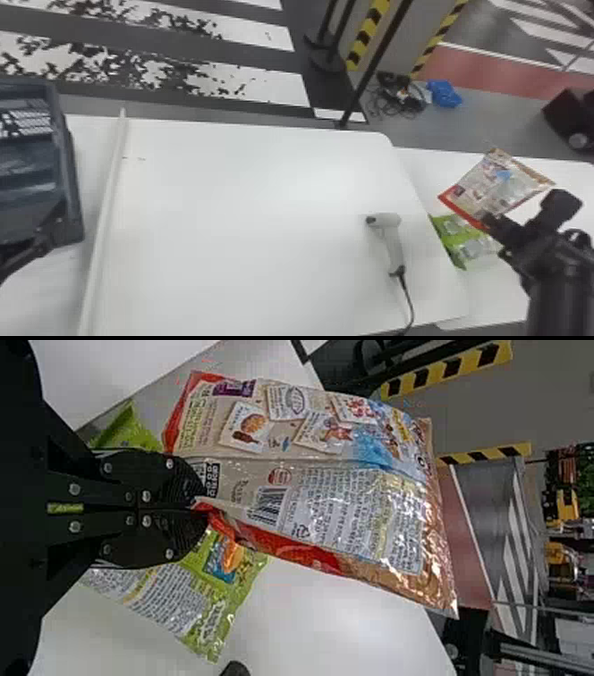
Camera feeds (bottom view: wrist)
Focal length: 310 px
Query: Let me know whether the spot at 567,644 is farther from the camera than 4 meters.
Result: yes
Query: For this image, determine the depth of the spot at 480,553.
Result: 3.95 meters
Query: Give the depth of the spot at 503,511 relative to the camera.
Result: 5.14 meters
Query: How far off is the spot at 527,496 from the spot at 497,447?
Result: 6.62 meters
